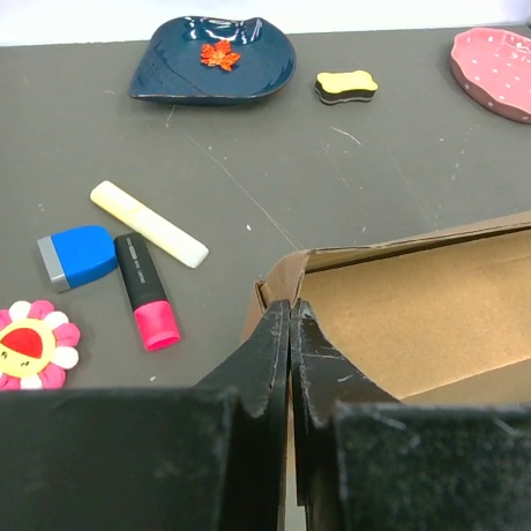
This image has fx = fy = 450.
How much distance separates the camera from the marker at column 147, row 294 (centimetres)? About 34.8 centimetres.
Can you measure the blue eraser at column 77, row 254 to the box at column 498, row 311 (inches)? That's roughly 11.9 inches.
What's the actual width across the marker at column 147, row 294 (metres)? Maybe 0.027 metres.
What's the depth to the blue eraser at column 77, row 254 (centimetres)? 35.2 centimetres or so.
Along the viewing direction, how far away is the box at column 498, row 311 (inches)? 7.7 inches.
